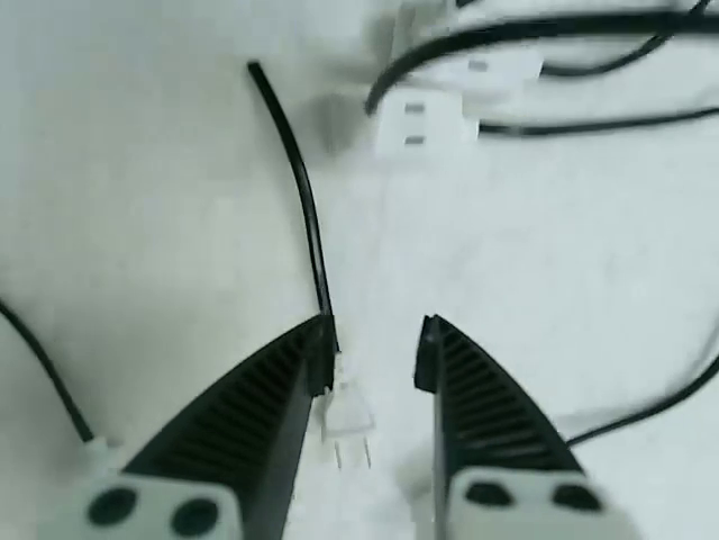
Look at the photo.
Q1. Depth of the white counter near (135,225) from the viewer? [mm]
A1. about 215 millimeters

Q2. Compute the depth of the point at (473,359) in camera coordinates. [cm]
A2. about 11.1 centimeters

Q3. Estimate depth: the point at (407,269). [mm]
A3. about 217 millimeters

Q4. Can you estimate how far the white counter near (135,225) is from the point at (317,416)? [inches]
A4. about 4.5 inches

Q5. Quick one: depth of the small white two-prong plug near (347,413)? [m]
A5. about 0.228 meters

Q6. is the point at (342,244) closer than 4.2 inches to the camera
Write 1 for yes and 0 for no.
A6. 0

